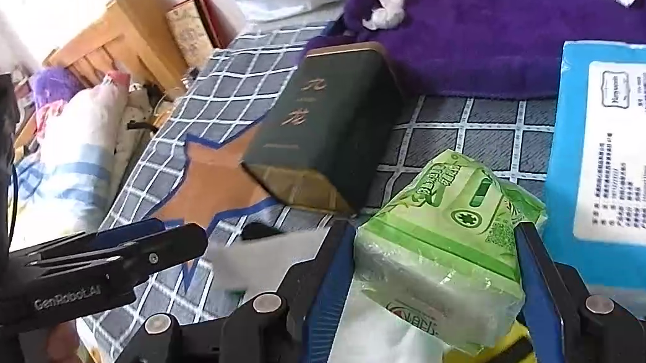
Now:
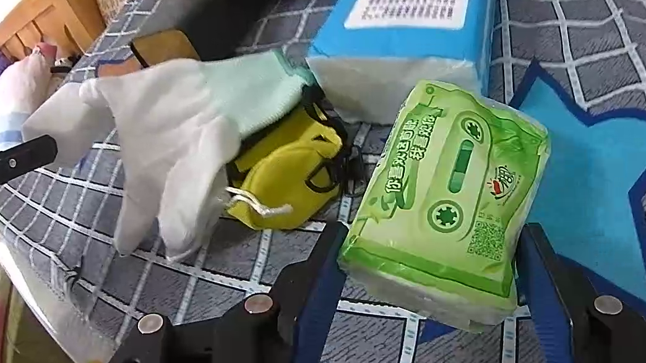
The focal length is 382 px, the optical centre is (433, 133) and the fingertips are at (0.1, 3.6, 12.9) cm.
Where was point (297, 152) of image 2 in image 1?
out of view
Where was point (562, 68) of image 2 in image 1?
out of view
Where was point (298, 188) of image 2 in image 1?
out of view
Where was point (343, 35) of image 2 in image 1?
[574, 247]
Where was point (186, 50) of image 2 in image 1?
[331, 197]
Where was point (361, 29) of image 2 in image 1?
[595, 244]
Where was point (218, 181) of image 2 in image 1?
out of view
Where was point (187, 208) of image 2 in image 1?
out of view
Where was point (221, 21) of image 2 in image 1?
[360, 142]
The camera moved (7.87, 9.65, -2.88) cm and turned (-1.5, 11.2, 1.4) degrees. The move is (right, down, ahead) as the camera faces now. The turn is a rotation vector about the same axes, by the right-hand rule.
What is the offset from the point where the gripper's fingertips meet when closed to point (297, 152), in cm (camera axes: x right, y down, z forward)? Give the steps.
In image 1: out of view, so can't triangulate
Depth ≈ 17.9 cm
Right of the camera ≈ -6.7 cm
Down from the camera ≈ 0.9 cm
From the fingertips = (right, down, depth) - fingertips = (-6.7, 0.9, 17.9) - (0.1, 3.6, 12.9) = (-6.8, -2.7, 5.0) cm
Would closing now pinch that exact spot? no
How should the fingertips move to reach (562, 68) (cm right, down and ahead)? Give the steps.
In image 1: out of view, so can't triangulate
Depth ≈ 23.3 cm
Right of the camera ≈ 8.3 cm
Down from the camera ≈ -4.1 cm
From the fingertips = (right, down, depth) - fingertips = (8.3, -4.1, 23.3) - (0.1, 3.6, 12.9) = (8.2, -7.7, 10.4) cm
Would closing now pinch that exact spot? no
